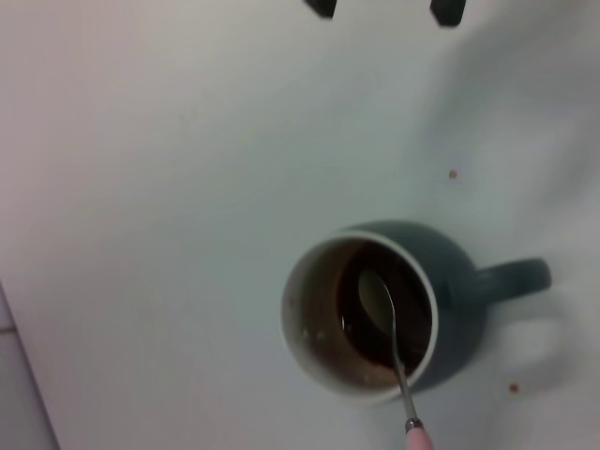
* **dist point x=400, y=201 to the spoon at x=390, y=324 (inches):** 3
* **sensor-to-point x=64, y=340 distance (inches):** 19
